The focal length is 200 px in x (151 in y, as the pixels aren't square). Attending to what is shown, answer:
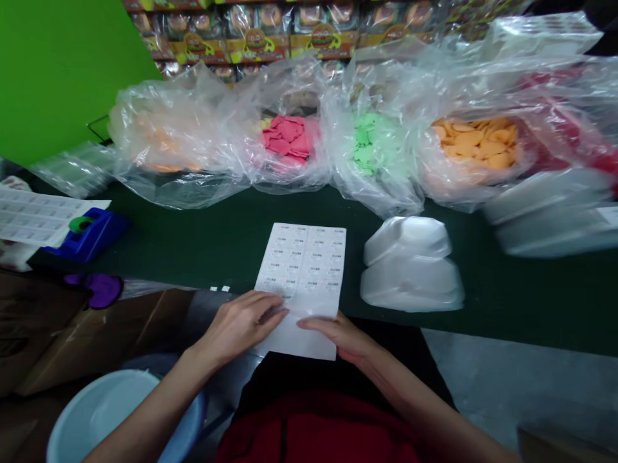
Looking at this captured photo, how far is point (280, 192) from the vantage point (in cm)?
50.5

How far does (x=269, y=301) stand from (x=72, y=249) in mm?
451

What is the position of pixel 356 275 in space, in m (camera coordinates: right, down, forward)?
(0.090, 0.113, 0.408)

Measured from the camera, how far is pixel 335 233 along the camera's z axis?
46.1 centimetres

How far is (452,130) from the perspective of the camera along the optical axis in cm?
63.6

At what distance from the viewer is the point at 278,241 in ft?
1.474

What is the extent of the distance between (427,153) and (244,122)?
45.3 centimetres

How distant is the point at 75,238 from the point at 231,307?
0.412 metres

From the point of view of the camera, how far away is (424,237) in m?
0.313

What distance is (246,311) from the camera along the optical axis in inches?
10.91

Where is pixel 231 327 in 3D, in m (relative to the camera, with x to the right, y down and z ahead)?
(-0.106, 0.174, 0.267)

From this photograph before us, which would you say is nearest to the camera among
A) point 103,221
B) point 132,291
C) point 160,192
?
point 103,221

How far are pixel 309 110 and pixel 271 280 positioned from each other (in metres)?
0.743

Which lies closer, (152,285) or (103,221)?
(103,221)

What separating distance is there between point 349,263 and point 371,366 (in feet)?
0.685

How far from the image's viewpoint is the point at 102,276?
1.828 feet

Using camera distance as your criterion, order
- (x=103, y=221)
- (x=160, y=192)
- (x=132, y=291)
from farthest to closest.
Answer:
(x=132, y=291), (x=160, y=192), (x=103, y=221)

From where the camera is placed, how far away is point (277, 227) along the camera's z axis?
18.45 inches

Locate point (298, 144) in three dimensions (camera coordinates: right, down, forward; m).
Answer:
(-0.030, -0.326, 0.584)

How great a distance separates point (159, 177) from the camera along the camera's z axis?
56.7 cm

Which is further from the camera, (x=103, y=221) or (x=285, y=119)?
(x=285, y=119)

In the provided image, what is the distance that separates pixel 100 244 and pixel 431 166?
75.6cm
